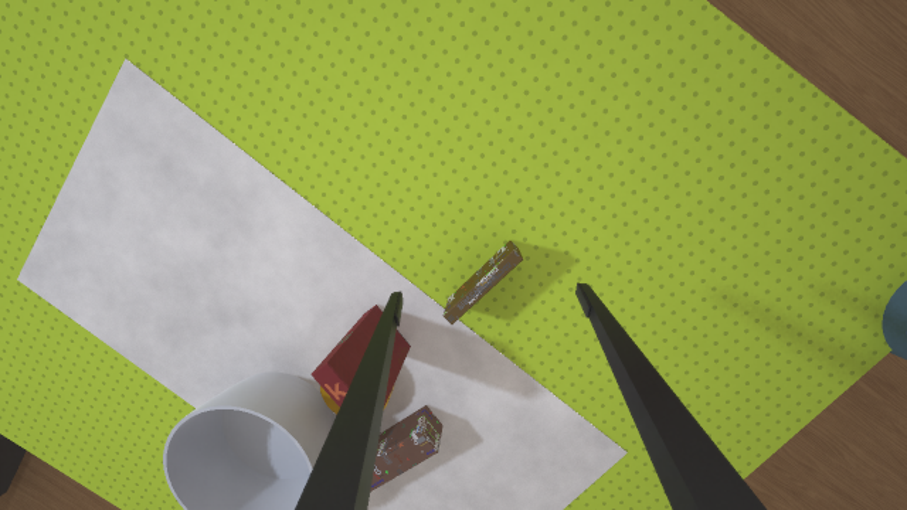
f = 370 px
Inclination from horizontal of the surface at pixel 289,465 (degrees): 0
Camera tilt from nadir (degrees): 13
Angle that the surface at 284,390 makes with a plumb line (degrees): 8
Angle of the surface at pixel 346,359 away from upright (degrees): 0
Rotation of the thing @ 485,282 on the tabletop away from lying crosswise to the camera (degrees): 45
